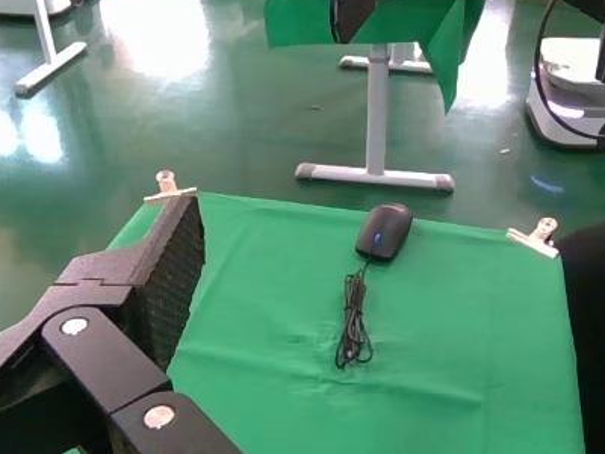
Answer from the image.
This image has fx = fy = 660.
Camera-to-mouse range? The mouse sits about 82.1 cm away.
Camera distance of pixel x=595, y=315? 74.2 cm from the camera.
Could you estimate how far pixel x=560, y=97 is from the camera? Roughly 206.6 cm.
